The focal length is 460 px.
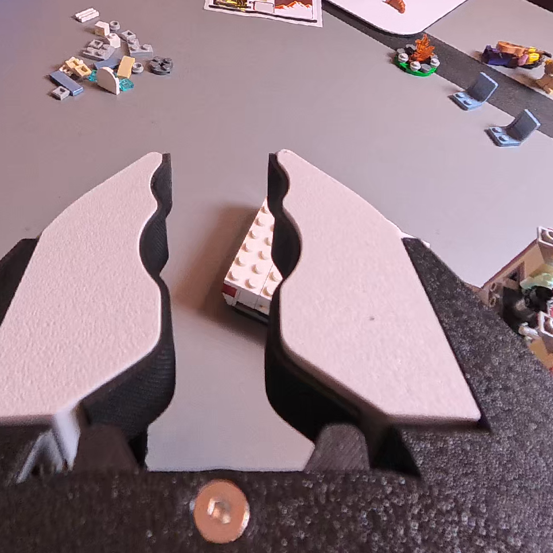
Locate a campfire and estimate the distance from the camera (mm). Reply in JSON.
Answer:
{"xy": [419, 56], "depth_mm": 338}

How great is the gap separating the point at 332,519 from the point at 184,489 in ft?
0.053

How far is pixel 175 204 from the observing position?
0.238 meters

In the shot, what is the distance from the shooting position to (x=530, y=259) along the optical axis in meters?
0.208

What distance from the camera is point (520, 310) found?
19.6 cm

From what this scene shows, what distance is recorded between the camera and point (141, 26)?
30.8 centimetres

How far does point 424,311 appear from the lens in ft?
0.276

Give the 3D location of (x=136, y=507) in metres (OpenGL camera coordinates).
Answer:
(-0.016, -0.024, -0.054)

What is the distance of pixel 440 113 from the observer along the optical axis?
0.323 m

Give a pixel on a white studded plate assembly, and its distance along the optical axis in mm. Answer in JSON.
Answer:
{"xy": [252, 262], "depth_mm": 205}

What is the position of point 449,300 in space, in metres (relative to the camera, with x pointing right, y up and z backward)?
(0.029, -0.003, -0.087)

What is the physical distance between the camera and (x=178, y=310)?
212 millimetres

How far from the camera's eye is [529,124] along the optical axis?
12.28 inches
